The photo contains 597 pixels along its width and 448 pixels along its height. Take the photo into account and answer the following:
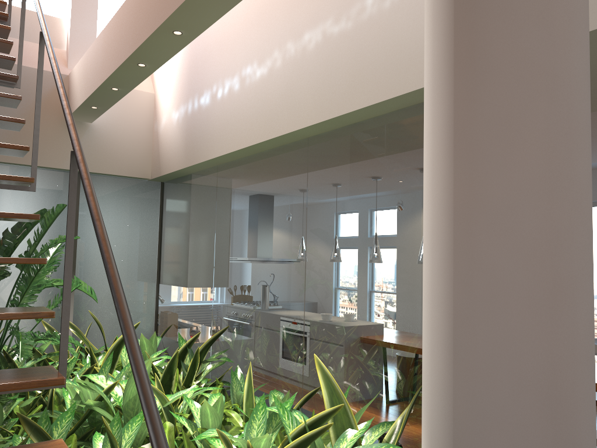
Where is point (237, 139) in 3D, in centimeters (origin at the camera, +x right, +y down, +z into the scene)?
(-41, -57, 349)

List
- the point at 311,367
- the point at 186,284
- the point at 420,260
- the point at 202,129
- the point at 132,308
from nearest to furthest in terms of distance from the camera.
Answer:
1. the point at 420,260
2. the point at 311,367
3. the point at 202,129
4. the point at 186,284
5. the point at 132,308

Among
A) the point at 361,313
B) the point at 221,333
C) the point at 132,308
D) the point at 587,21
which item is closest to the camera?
the point at 587,21

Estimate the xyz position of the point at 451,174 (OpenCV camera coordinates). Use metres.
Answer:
(0.30, -0.10, 1.00)

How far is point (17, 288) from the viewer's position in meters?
3.03

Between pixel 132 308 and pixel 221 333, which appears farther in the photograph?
pixel 132 308

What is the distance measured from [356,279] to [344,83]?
99 centimetres

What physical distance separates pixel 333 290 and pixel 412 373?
0.66 metres

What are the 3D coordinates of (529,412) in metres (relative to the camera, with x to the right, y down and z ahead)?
(0.40, 0.33, 0.90)

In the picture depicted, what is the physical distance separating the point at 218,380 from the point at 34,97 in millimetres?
2840

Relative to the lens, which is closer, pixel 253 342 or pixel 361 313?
pixel 361 313

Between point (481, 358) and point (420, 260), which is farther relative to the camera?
point (420, 260)

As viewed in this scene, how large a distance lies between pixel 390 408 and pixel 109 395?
140 cm

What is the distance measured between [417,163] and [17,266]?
98.6 inches

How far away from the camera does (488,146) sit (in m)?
0.96

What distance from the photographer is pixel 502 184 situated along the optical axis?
0.94m

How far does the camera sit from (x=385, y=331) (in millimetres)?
2458

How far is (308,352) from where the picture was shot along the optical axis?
2.94 meters

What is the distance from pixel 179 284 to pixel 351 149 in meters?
2.39

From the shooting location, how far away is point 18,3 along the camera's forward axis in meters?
5.54

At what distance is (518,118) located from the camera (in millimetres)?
941

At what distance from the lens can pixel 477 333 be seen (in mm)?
941

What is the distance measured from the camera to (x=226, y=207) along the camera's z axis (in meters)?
3.88
